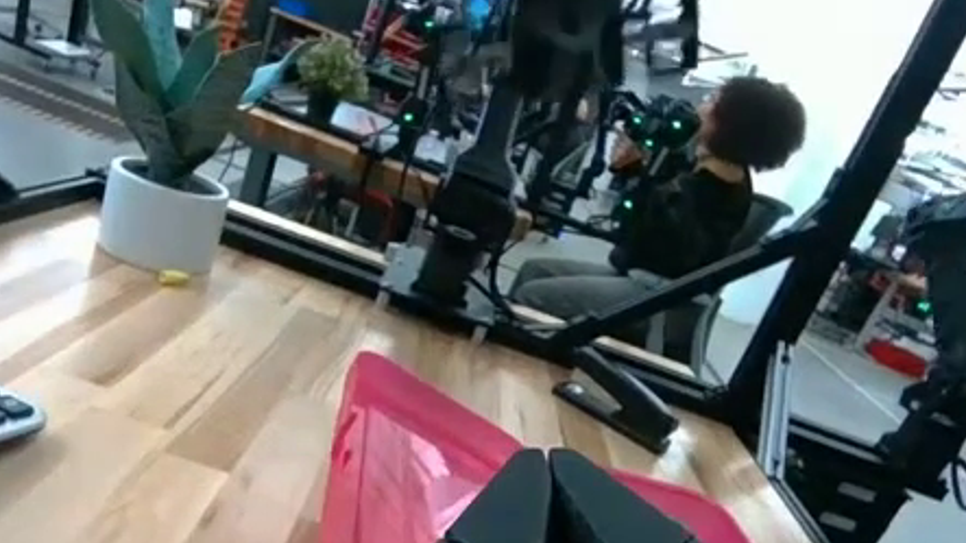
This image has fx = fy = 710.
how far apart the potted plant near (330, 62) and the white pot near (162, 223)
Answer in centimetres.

About 148.8 centimetres.

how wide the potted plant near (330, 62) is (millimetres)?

About 174 millimetres.

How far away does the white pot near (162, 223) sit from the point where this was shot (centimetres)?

About 61.0 centimetres.

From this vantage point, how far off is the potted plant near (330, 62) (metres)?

About 1.916 metres.

